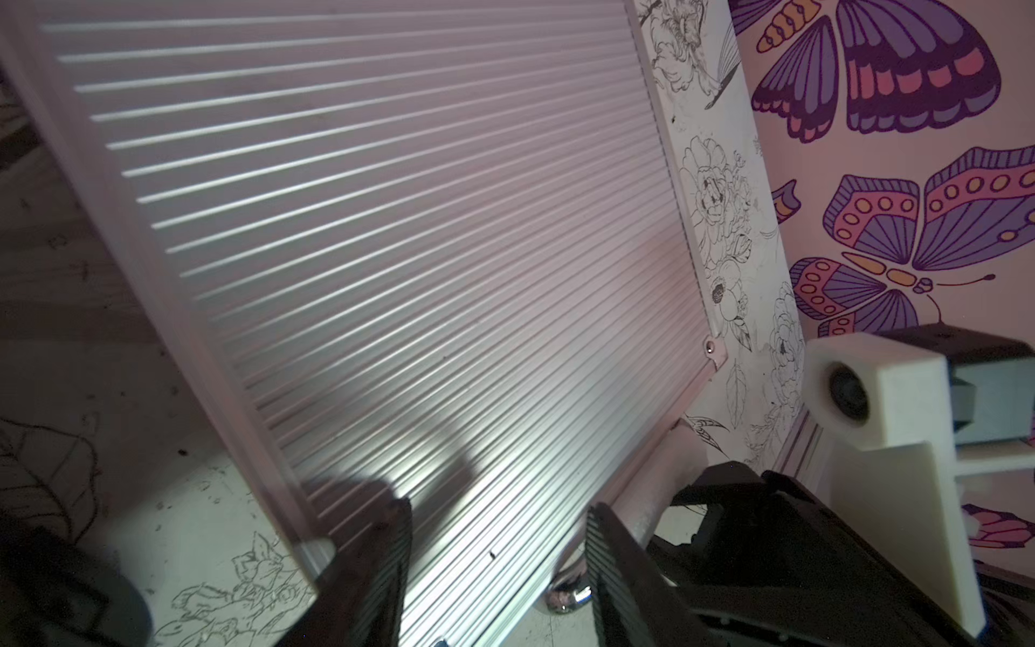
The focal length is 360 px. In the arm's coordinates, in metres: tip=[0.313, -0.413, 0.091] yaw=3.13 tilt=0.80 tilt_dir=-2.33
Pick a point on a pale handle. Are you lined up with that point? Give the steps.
Pale handle: pixel (655, 470)
Going straight down, the gripper lands at: (470, 500)
Gap right in the image: about 0.085 m
Gap up in the image: about -0.005 m (measured parallel to the ground, though from here the point appears above the landing spot)
Image right, in the arm's axes = (cos(yaw), sin(yaw)) = (cos(3.13), sin(3.13)) = (-1.000, 0.012)
Image up, in the arm's axes = (-sin(yaw), cos(yaw)) = (-0.012, -1.000)
Move = gap right * image right + gap up * image up = 0.085 * (-1.000, 0.012) + (-0.005) * (-0.012, -1.000) = (-0.085, 0.006) m
Goal = tip + move = (0.313, -0.413) + (-0.085, 0.006) = (0.228, -0.407) m
Length of the move = sqrt((-0.085)^2 + 0.006^2) = 0.085 m
Lined up (within 0.02 m)? 0.085 >= 0.02, so no
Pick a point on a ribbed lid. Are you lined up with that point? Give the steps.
Ribbed lid: pixel (392, 252)
Going straight down, the gripper lands at: (470, 500)
Gap right in the image: about -0.025 m
Gap up in the image: about 0.067 m
Image right, in the arm's axes = (cos(yaw), sin(yaw)) = (cos(3.13), sin(3.13)) = (-1.000, 0.012)
Image up, in the arm's axes = (-sin(yaw), cos(yaw)) = (-0.012, -1.000)
Move = gap right * image right + gap up * image up = -0.025 * (-1.000, 0.012) + 0.067 * (-0.012, -1.000) = (0.024, -0.067) m
Goal = tip + move = (0.313, -0.413) + (0.024, -0.067) = (0.337, -0.480) m
Length of the move = sqrt(0.024^2 + (-0.067)^2) = 0.071 m
Lined up (within 0.02 m)? 0.071 >= 0.02, so no
